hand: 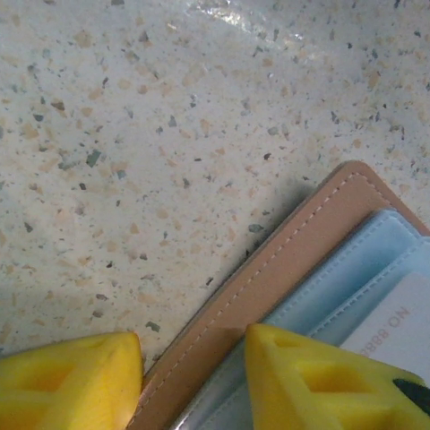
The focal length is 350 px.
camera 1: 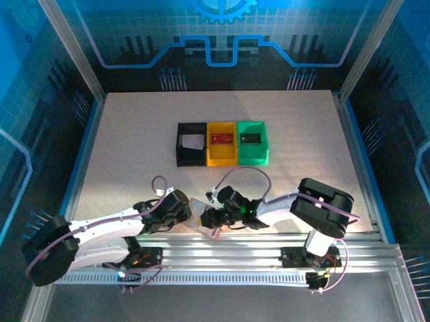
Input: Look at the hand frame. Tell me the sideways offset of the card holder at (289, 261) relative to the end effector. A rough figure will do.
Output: right by 3 cm
